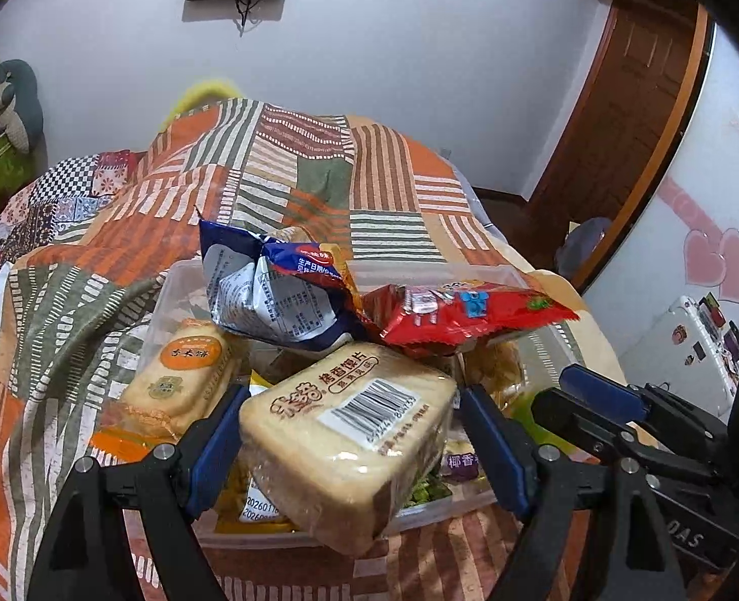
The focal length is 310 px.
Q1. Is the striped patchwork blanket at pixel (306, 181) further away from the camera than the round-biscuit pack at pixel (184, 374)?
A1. Yep

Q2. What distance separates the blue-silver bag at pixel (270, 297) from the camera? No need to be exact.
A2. 118 mm

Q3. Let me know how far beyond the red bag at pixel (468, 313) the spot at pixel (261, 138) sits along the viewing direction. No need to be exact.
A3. 326 mm

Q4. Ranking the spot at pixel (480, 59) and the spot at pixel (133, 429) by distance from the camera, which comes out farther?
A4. The spot at pixel (480, 59)

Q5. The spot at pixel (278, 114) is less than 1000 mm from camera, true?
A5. Yep

